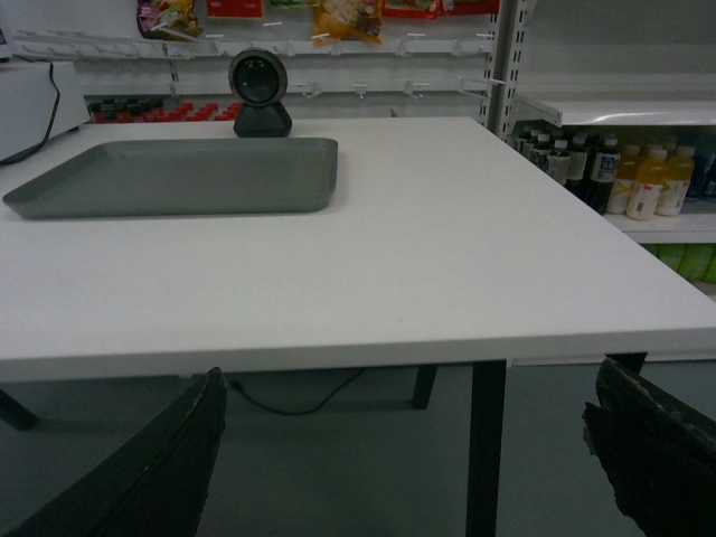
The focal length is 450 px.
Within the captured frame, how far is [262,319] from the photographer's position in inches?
12.24

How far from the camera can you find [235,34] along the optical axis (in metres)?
1.24

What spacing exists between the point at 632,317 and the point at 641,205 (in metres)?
1.09

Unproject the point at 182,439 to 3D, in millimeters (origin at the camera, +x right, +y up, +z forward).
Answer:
(-32, -29, 78)

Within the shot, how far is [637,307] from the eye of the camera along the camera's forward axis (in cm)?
32.2

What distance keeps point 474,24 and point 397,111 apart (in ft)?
1.04

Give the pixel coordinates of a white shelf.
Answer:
(615, 109)

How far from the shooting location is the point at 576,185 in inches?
49.48

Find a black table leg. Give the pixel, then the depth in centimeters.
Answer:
(484, 448), 58.0 centimeters

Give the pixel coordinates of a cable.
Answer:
(293, 413)

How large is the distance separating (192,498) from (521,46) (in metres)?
1.48

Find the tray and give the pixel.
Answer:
(169, 177)

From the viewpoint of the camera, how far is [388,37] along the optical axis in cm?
126.3

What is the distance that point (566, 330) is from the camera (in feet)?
0.98

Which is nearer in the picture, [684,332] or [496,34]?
[684,332]

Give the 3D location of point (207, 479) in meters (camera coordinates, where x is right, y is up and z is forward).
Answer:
(-0.032, -0.041, 0.090)

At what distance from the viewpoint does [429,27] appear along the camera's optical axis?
1260 millimetres

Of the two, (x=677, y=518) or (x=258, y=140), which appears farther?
(x=258, y=140)

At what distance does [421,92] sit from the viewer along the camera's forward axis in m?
1.34

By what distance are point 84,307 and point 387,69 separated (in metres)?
1.20

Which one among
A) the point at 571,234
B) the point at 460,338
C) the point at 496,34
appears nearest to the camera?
the point at 460,338
